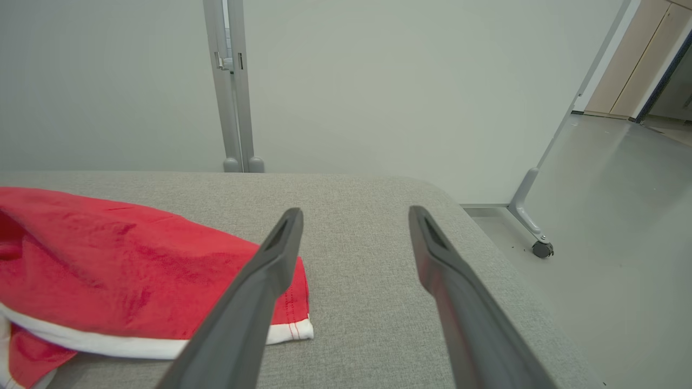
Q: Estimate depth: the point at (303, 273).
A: 26.2 cm
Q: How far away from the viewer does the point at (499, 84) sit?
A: 69.7 cm
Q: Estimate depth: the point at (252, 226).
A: 30.9 cm
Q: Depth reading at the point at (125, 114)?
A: 58.2 cm
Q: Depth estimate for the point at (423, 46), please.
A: 61.7 cm
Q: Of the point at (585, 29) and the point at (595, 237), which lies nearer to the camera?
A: the point at (585, 29)
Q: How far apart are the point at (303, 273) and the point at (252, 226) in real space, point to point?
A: 9.1 cm
